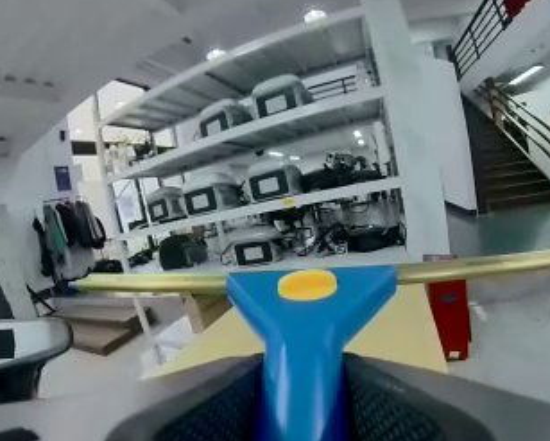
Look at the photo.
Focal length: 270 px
- Tell me the distance between the camera and the surface at (278, 95). [metres] Round it. Leave out the unit.
= 1.4
- Relative to the camera, is the surface at (92, 219) nearer than the surface at (215, 126)?
= No
- Give me the depth of the surface at (484, 377). [metres] Round it. Leave out the unit.
= 1.0
- what depth is the surface at (178, 314) at
[metres] Round it. Leave out the unit.
= 2.7
